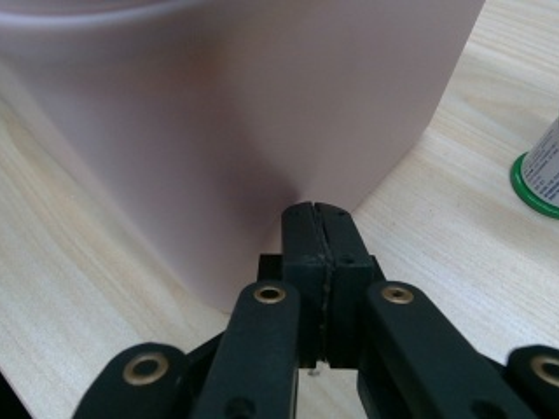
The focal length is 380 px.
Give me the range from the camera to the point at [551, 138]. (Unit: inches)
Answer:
6.1 in
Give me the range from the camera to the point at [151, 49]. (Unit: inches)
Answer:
1.9 in
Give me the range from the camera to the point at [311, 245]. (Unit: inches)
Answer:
3.2 in
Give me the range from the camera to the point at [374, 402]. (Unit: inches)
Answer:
2.7 in
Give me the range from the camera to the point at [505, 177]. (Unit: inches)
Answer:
7.2 in
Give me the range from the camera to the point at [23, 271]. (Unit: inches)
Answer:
6.4 in
